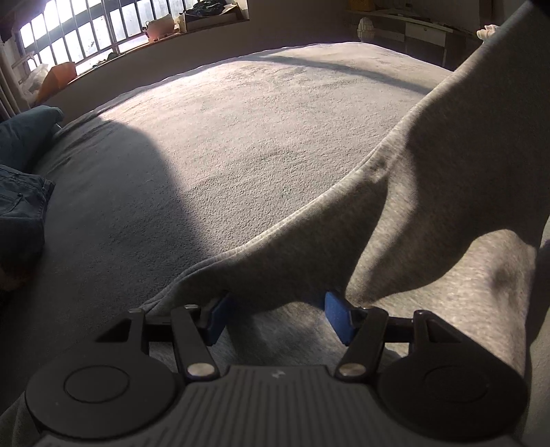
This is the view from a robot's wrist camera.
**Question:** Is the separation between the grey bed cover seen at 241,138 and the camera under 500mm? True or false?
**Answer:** True.

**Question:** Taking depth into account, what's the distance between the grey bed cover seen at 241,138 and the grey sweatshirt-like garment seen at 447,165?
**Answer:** About 242mm.

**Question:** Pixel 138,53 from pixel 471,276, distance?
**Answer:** Looks like 1640mm.

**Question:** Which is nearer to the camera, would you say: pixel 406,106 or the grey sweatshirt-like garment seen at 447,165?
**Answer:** The grey sweatshirt-like garment seen at 447,165 is nearer the lens.

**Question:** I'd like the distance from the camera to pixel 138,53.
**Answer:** Roughly 1012mm.

